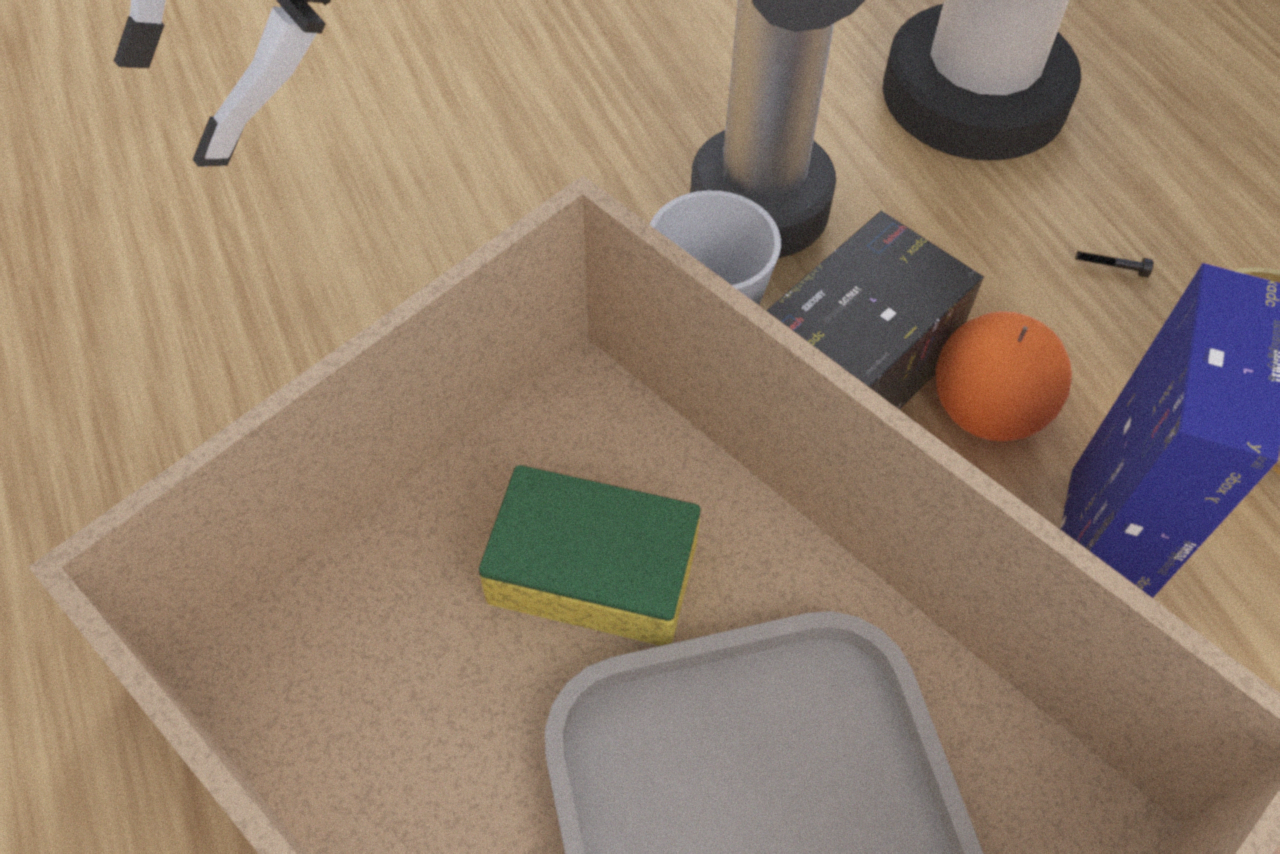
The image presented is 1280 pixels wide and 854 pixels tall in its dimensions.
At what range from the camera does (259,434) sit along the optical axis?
49.7cm

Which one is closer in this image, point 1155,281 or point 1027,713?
point 1027,713

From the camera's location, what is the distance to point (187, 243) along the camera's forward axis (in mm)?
705

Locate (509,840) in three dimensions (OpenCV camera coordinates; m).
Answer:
(-0.058, 0.182, 0.516)

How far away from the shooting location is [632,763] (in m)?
0.532

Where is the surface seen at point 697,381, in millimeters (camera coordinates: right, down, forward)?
(30, -23, 600)

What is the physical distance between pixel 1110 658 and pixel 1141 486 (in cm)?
7.3

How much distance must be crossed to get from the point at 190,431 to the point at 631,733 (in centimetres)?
29.2

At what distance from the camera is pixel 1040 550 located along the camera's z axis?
0.472 m

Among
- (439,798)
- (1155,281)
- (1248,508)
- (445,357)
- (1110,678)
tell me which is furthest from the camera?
(1155,281)

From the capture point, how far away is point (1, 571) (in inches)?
23.10

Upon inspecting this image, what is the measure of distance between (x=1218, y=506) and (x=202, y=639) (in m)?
0.457

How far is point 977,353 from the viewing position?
0.594m

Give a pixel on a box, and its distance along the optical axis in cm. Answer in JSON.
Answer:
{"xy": [1183, 432], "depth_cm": 43.7}

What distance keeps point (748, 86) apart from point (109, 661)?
413 mm

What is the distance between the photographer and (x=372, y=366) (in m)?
0.527

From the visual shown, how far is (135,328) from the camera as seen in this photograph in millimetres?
670
